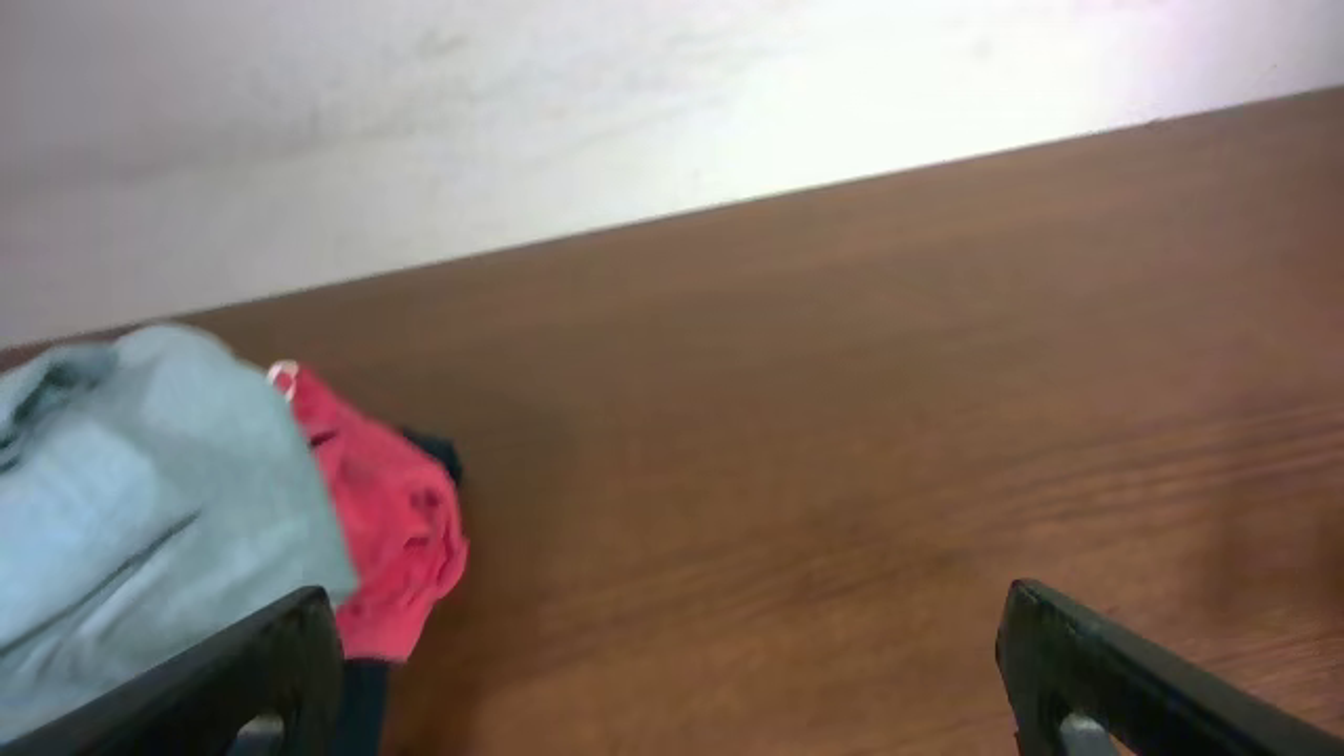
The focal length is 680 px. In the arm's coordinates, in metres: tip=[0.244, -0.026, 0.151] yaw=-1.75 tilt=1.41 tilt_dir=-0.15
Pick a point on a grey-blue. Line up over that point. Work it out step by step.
Grey-blue: at (127, 505)
Where the gripper would land: below the picture
Error right in the picture ≈ -0.142 m
Error up in the picture ≈ 0.061 m
Picture right, in the arm's axes = (cos(yaw), sin(yaw)) = (cos(-1.75), sin(-1.75)) = (-0.178, -0.984)
Picture up, in the arm's axes = (-sin(yaw), cos(yaw)) = (0.984, -0.178)
Move = error right × picture right + error up × picture up = -0.142 × (-0.178, -0.984) + 0.061 × (0.984, -0.178) = (0.085, 0.129) m
New position = tip + move = (0.244, -0.026) + (0.085, 0.129) = (0.329, 0.103) m
Distance to move = √(0.085² + 0.129²) = 0.154 m
Lined up before moving (within 0.02 m)? 0.154 ≥ 0.02, so no
